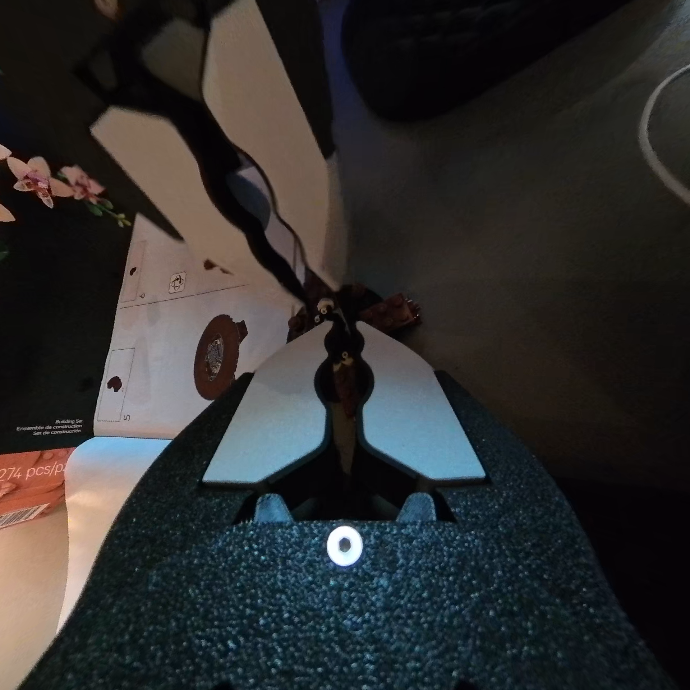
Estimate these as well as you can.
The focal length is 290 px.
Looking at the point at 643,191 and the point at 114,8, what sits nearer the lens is the point at 114,8.
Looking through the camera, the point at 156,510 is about 6 cm away.
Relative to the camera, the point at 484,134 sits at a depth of 15 cm.
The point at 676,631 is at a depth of 9 cm.
